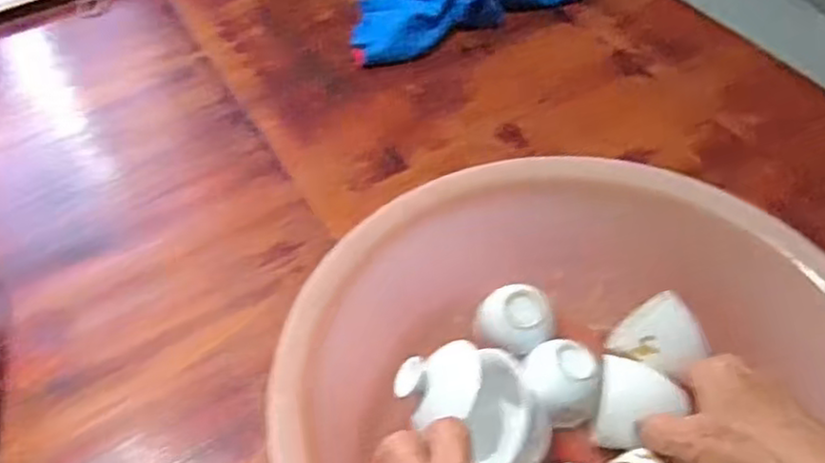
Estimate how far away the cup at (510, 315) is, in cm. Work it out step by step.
Edge pixels: (474, 321), (555, 321)
Real size ≈ 5.3 cm
Size in the image = 555 − 474 = 81 px
Focal length ≈ 720 px
Depth = focal length × real size ÷ size in the image = 720 × 5.3 ÷ 81 = 47.1 cm
